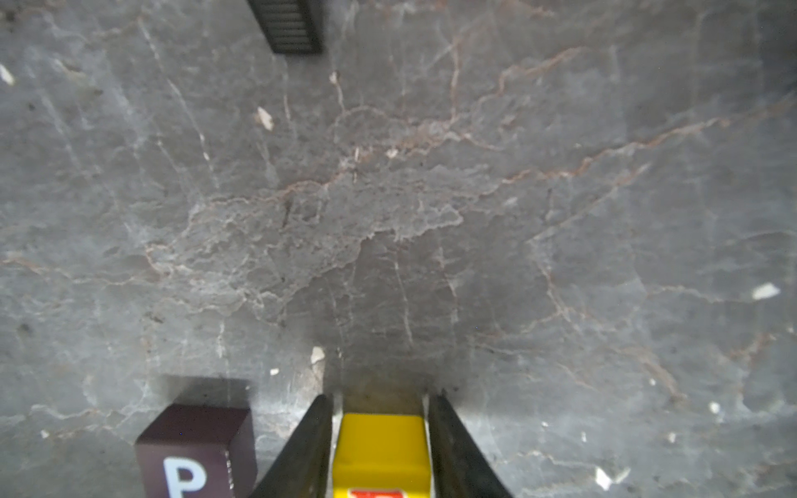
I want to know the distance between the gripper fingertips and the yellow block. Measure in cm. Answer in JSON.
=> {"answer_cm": 1.6}
